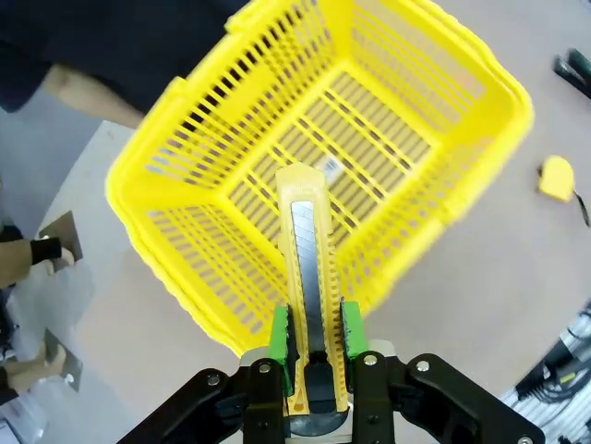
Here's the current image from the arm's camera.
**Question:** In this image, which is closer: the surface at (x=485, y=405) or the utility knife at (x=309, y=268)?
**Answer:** surface at (x=485, y=405)

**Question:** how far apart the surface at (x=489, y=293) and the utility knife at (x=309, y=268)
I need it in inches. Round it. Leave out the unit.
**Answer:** 16

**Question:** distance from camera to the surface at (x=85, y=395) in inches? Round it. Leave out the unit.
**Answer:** 65

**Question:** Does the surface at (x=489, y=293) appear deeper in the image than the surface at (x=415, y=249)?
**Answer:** yes

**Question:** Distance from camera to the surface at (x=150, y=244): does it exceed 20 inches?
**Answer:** no

